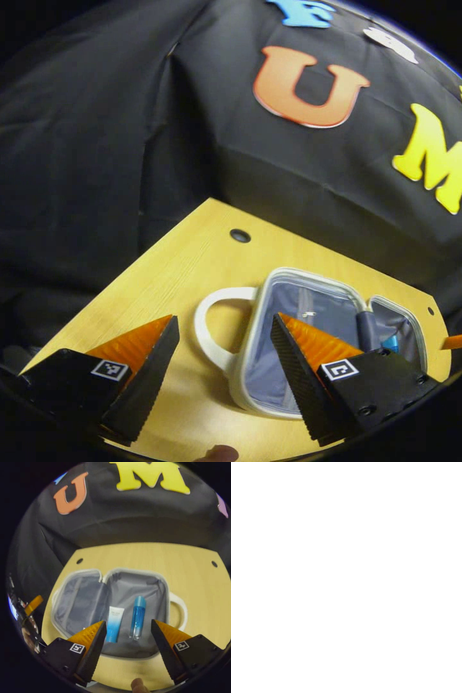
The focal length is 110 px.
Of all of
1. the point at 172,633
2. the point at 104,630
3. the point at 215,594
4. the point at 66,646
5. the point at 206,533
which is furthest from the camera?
the point at 206,533

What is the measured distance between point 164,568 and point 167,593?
191 mm

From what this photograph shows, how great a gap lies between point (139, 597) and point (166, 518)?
1.648ft

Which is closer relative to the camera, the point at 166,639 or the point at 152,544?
the point at 166,639

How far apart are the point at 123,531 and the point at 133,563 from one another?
0.842 ft

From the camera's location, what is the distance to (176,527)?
474mm

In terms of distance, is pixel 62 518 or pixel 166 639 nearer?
pixel 166 639

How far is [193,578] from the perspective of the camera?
366 millimetres

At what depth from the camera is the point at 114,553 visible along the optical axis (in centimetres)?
56.6

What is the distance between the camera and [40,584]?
2.213 feet

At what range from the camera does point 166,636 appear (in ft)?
0.283

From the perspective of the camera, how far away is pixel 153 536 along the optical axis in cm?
57.8

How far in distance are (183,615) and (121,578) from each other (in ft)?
0.908

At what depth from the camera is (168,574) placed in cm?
41.0

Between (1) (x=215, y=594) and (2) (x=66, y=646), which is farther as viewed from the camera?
(1) (x=215, y=594)

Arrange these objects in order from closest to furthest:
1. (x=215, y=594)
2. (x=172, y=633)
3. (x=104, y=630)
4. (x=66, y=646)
(x=66, y=646) < (x=172, y=633) < (x=104, y=630) < (x=215, y=594)

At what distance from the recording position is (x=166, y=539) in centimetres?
56.9

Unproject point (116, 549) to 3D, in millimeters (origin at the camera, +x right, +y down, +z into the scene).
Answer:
(1, -180, 589)

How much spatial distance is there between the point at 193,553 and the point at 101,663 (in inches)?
29.02

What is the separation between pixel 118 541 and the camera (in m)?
0.626

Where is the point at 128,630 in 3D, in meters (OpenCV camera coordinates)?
(0.036, 0.182, 0.286)

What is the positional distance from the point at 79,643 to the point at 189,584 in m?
0.439

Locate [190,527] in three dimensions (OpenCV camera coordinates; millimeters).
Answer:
(416, -349, 430)
